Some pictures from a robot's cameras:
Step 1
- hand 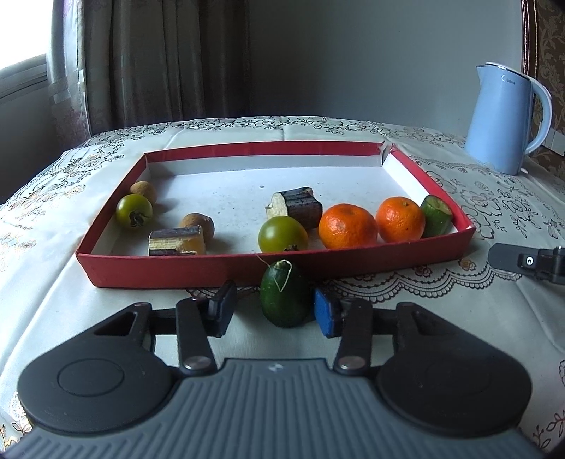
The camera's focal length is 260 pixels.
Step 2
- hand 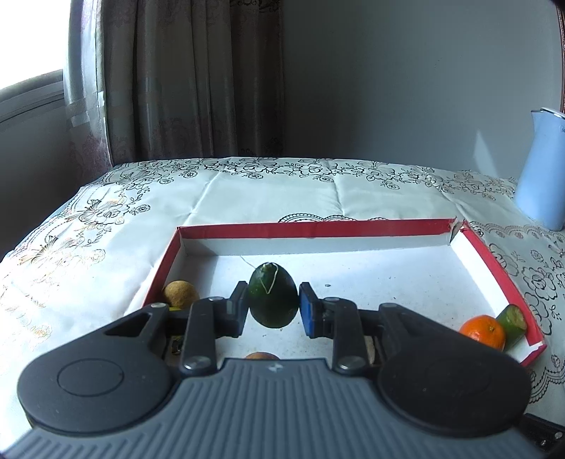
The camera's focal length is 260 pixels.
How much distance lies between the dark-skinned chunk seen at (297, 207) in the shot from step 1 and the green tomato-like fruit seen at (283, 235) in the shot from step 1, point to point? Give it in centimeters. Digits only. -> 3.6
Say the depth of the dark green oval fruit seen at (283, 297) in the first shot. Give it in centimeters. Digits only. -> 13.5
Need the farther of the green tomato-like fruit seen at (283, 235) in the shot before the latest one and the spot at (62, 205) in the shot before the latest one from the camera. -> spot at (62, 205) in the shot before the latest one
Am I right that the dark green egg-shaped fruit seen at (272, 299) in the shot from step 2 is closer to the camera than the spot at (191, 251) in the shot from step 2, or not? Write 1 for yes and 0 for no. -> 1
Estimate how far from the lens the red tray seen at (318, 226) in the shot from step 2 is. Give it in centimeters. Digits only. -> 25.5
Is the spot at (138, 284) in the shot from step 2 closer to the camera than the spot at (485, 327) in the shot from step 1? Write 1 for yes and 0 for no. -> 0
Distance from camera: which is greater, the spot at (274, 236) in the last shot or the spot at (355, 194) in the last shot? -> spot at (355, 194) in the last shot
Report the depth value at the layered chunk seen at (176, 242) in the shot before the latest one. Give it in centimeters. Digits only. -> 15.8
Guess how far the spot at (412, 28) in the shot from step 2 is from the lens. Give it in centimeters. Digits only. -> 70.9
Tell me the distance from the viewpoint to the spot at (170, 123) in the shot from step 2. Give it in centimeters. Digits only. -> 65.2
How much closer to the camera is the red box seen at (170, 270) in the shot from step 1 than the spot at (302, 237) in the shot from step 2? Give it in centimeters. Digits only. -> 10.6
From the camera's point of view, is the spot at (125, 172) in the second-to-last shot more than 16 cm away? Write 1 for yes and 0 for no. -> 1
